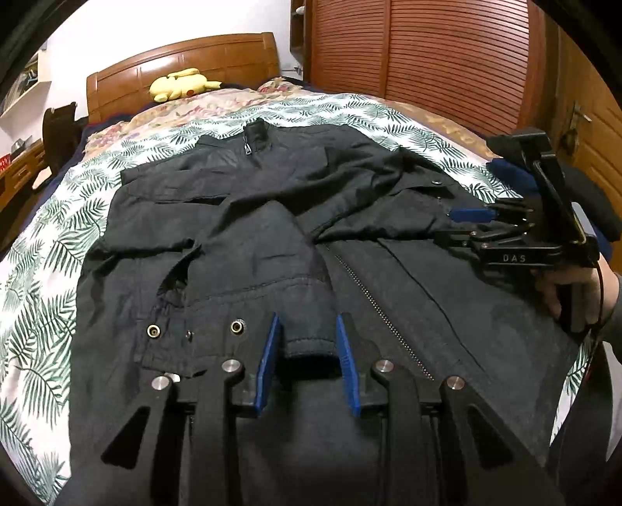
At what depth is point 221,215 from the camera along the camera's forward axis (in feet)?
0.66

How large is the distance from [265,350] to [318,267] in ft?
0.28

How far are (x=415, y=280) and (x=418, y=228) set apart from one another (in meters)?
0.07

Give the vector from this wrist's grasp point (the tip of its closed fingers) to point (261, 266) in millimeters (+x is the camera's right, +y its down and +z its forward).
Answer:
(-33, -30, 33)

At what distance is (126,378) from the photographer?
0.11 meters

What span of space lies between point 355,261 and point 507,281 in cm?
15.5

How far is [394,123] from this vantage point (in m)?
0.56

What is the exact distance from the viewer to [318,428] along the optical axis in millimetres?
100

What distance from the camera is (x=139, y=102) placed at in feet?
3.31

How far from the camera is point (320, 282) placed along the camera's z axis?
0.15 metres

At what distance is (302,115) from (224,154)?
374 millimetres

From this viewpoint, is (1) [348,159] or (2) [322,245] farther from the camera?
(1) [348,159]

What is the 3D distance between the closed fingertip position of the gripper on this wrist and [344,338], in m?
0.04

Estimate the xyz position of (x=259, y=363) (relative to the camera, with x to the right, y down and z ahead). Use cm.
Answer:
(-1.8, 3.8, 8.0)

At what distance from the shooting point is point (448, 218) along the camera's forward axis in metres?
0.23

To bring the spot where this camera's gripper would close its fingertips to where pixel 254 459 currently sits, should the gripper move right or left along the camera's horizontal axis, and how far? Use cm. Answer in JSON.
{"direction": "left", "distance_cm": 2.7}

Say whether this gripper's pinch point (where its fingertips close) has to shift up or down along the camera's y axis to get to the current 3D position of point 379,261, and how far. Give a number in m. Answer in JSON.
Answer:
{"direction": "up", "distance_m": 0.033}

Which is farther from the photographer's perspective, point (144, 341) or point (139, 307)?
point (139, 307)

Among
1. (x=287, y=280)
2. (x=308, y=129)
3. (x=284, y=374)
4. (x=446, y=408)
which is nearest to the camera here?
(x=446, y=408)

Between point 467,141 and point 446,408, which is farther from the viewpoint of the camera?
point 467,141

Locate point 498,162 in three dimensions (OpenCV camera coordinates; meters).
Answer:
(0.388, -0.199, 0.346)

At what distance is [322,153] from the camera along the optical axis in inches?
11.45

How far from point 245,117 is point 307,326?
77.7cm

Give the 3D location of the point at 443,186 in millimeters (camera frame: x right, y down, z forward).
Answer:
(186, -101, 283)

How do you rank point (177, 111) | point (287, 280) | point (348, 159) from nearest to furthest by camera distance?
point (287, 280), point (348, 159), point (177, 111)

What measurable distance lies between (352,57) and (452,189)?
1180mm

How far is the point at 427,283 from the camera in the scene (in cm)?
17.8
